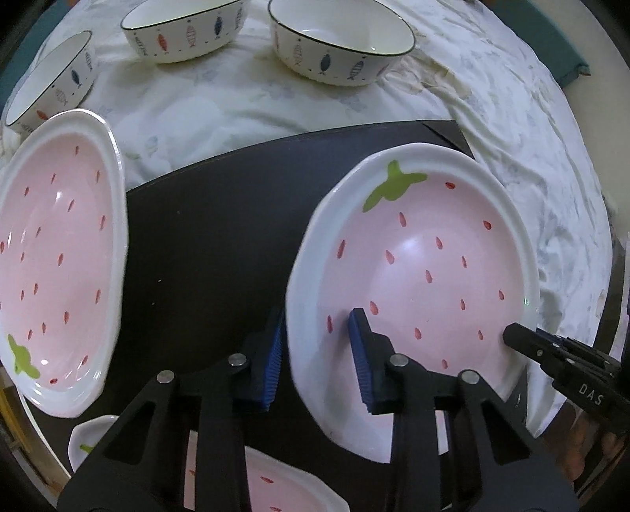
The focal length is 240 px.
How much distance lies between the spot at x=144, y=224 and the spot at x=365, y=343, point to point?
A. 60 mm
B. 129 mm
B
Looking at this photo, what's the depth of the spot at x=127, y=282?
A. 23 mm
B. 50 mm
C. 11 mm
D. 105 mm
D
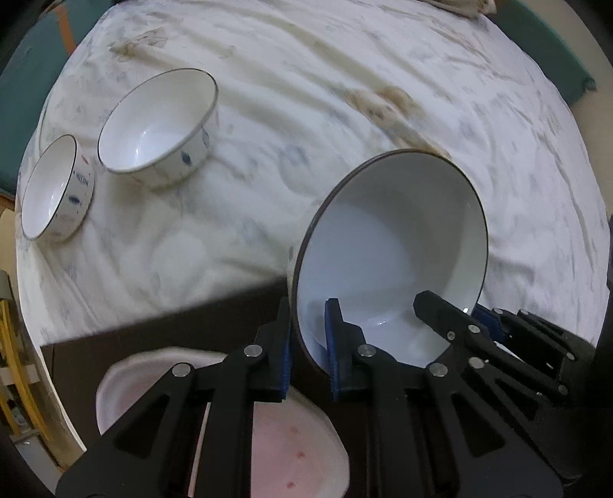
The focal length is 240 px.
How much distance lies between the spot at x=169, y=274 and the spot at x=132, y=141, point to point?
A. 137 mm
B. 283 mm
A
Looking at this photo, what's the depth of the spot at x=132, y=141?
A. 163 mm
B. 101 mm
A
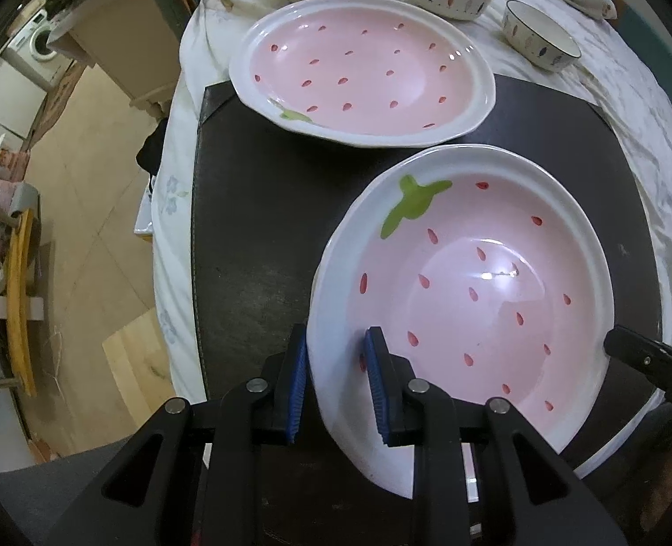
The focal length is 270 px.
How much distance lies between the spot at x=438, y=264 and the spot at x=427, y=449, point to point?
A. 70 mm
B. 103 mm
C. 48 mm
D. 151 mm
B
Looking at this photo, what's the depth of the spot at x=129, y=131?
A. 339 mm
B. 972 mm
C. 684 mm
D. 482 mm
C
